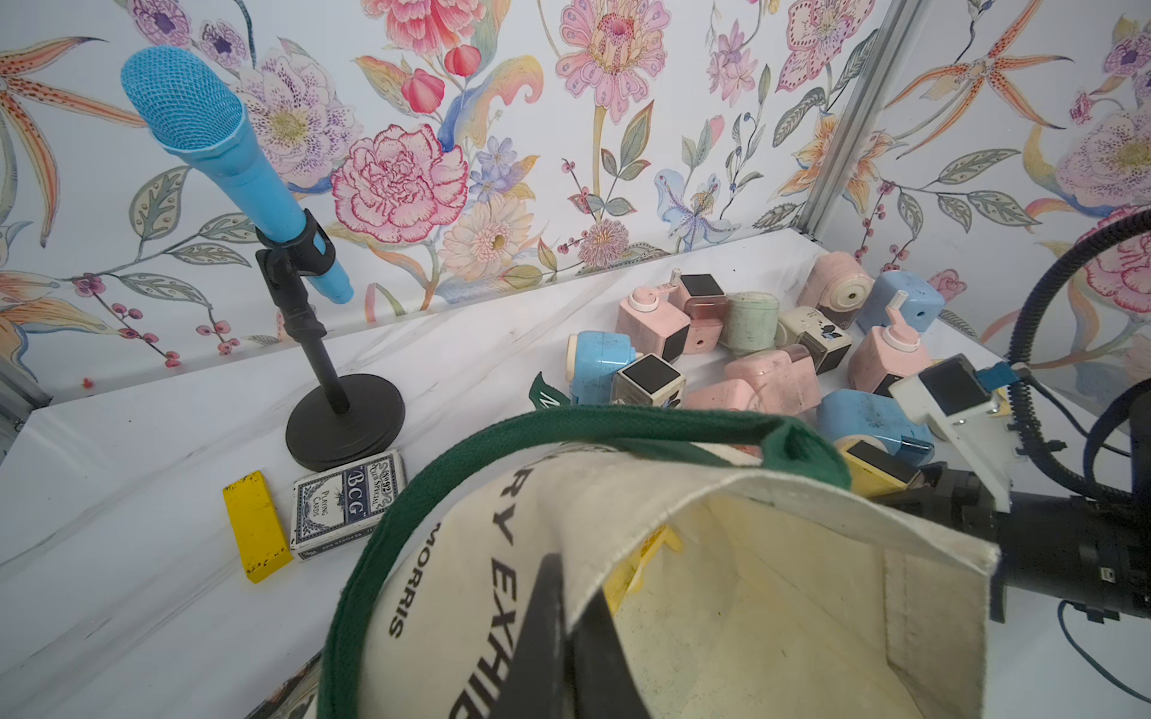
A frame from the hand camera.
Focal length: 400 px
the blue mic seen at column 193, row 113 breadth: 4 centimetres.
